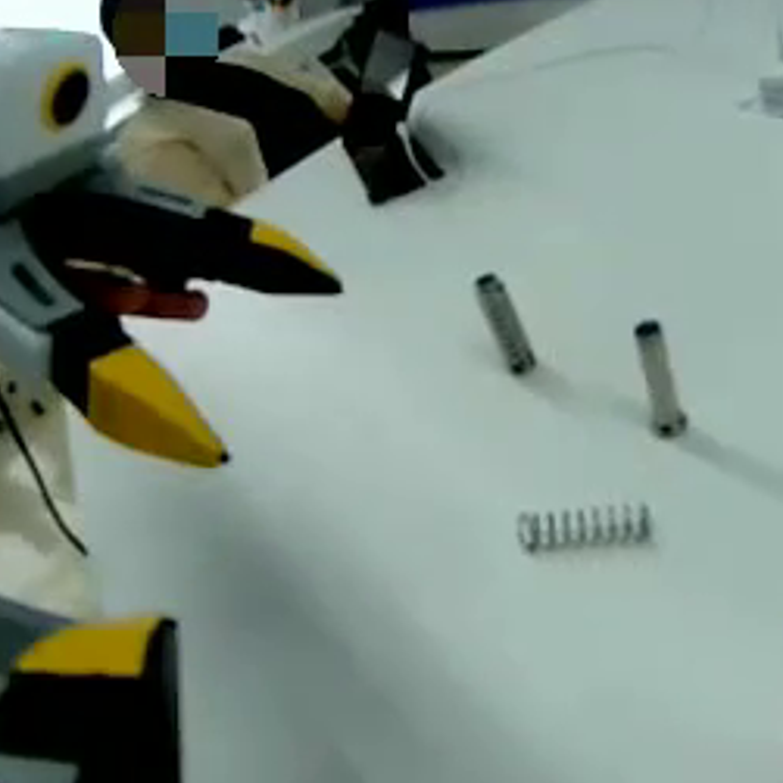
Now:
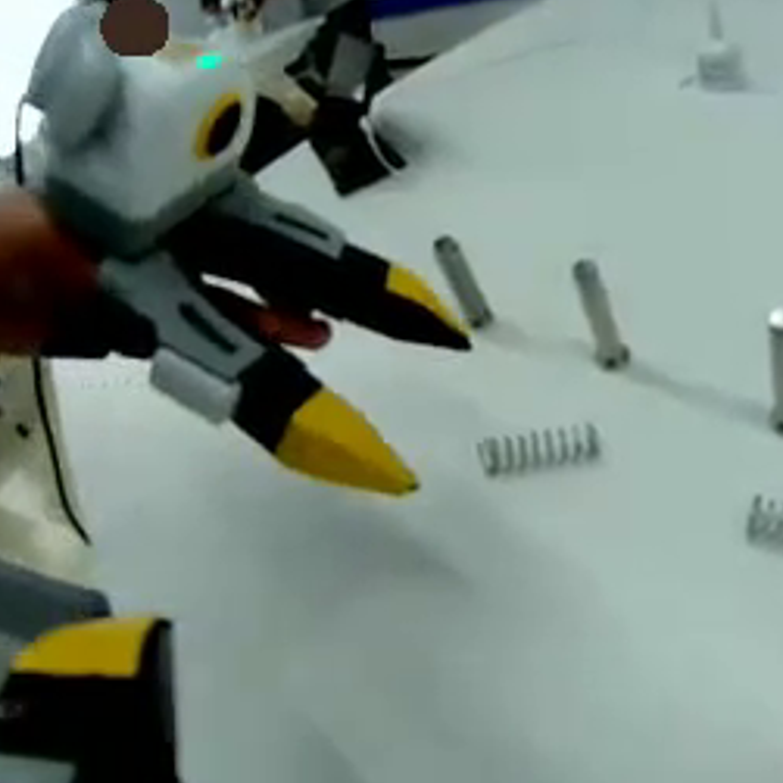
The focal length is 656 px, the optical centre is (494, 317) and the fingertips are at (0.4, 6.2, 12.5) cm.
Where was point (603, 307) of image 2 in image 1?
[664, 369]
